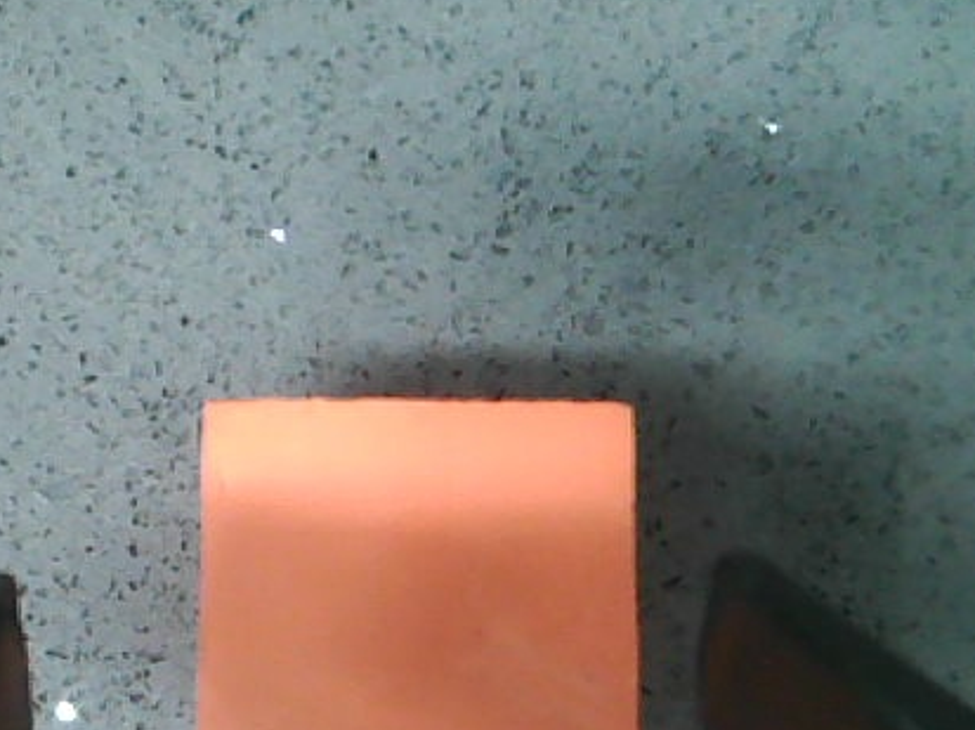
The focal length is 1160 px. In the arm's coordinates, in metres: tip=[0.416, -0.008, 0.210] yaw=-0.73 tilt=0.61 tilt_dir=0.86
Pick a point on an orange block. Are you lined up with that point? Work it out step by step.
Orange block: pixel (419, 636)
Where the gripper would land if it went straight down: (392, 649)
Error right in the picture ~ 0.003 m
Error up in the picture ~ 0.001 m
Picture right, in the arm's axes = (cos(yaw), sin(yaw)) = (cos(-0.73), sin(-0.73)) = (0.745, -0.667)
Picture up, in the arm's axes = (-sin(yaw), cos(yaw)) = (0.667, 0.745)
Move = error right * picture right + error up * picture up = 0.003 * (0.745, -0.667) + 0.001 * (0.667, 0.745) = (0.003, -0.001) m
Goal = tip + move = (0.416, -0.008) + (0.003, -0.001) = (0.419, -0.009) m
Length of the move = sqrt(0.003**2 + (-0.001)**2) = 0.003 m
Lined up (within 0.02 m)? 0.003 < 0.02, so yes
